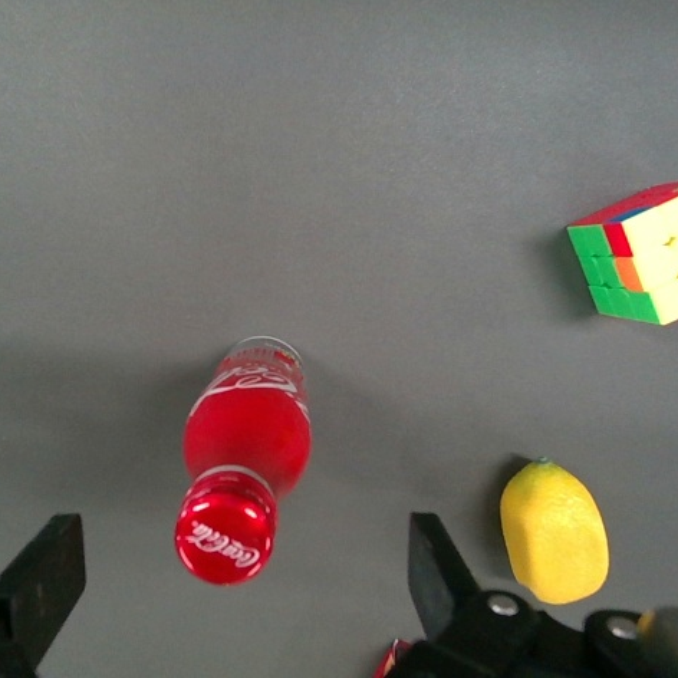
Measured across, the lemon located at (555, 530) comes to 5.7 centimetres.
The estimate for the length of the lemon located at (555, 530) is 8.0 centimetres.
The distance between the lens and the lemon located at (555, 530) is 30.6 centimetres.
